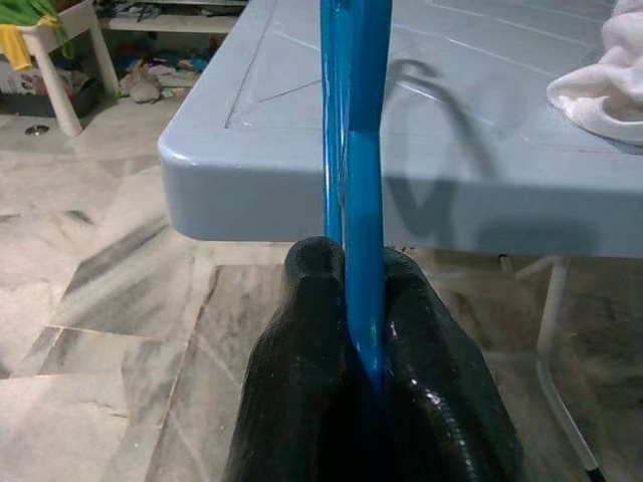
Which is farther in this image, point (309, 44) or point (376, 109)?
point (309, 44)

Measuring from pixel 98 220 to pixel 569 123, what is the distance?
129.3 centimetres

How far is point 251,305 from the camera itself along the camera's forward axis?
1.017 m

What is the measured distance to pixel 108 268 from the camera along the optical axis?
1.092 metres

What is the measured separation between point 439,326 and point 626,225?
0.177m

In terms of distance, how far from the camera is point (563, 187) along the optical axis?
185 millimetres

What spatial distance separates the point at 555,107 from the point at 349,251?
0.246 m

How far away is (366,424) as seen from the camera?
6.3 centimetres

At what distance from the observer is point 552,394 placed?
0.788 metres

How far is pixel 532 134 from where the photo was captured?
8.83 inches

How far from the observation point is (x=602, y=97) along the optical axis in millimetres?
222

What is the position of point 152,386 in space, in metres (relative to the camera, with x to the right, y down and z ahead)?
(-0.368, 0.311, 0.863)

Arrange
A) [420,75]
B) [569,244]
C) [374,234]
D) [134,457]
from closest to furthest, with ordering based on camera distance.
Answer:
[374,234] → [569,244] → [420,75] → [134,457]

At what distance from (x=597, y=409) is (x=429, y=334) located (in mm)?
1014

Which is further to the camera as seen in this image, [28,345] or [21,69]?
[21,69]

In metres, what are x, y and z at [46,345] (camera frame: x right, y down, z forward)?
(-0.634, 0.243, 0.924)

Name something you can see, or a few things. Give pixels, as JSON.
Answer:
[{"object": "hanger", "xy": [354, 151]}]

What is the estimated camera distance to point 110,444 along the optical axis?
2.569 feet
